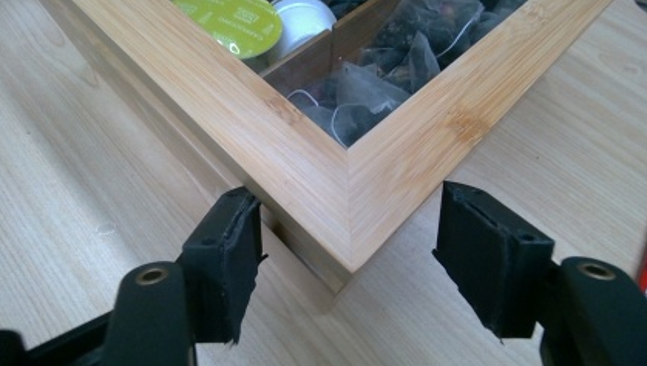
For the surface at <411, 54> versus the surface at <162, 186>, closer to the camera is the surface at <411, 54>.
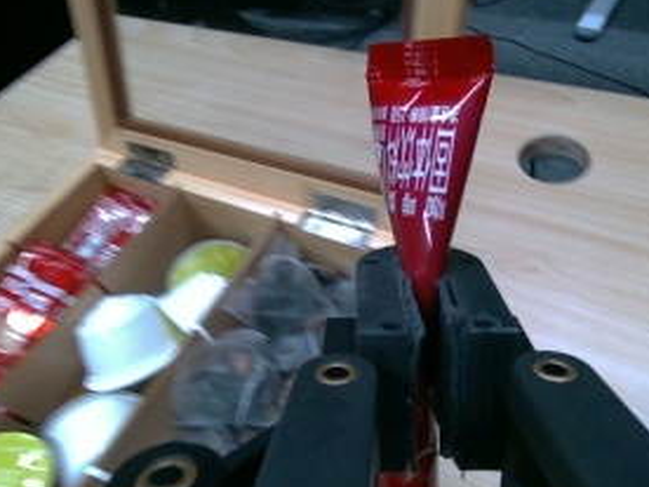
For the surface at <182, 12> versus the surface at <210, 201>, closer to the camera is the surface at <210, 201>.
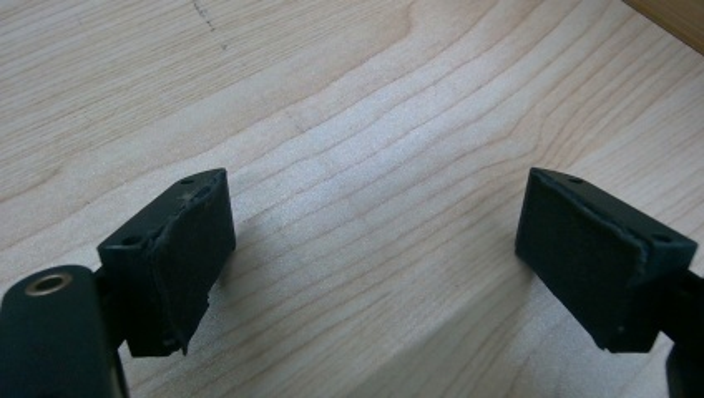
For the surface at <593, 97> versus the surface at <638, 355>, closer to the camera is the surface at <638, 355>.
